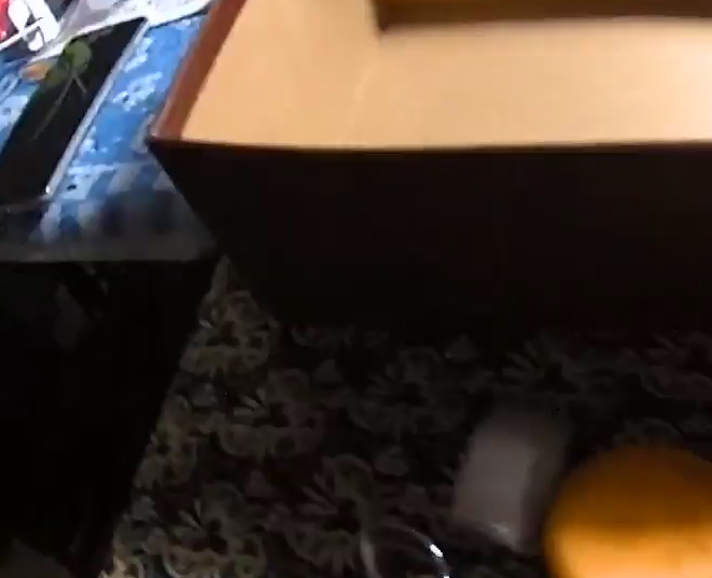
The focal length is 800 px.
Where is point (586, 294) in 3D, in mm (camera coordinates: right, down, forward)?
(69, 1, 235)

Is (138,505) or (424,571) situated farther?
(138,505)

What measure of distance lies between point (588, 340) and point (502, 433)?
0.068 m

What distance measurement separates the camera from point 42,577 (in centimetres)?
117.0

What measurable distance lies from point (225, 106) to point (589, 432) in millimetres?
160

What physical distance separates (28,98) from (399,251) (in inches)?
15.15

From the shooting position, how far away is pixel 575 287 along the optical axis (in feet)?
0.763

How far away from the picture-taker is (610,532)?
20.3cm

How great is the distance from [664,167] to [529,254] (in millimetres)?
57

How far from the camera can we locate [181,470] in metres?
0.287

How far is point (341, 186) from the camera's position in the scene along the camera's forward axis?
0.685ft

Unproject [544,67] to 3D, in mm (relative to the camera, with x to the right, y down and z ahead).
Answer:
(79, -101, 344)

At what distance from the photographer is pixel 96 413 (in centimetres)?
97.6

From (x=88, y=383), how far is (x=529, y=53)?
0.769m

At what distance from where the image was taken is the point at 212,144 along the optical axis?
0.212 meters

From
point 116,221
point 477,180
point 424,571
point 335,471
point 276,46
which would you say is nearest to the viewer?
point 477,180

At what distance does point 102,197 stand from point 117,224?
22mm

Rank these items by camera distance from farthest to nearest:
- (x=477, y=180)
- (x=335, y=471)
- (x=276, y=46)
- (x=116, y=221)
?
(x=116, y=221) → (x=276, y=46) → (x=335, y=471) → (x=477, y=180)

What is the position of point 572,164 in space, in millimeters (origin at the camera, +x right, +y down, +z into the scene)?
(48, -29, 177)

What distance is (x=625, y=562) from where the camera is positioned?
0.646 feet

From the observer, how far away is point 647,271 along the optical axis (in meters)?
0.215

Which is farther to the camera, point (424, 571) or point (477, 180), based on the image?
point (424, 571)

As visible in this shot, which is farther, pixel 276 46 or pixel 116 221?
pixel 116 221
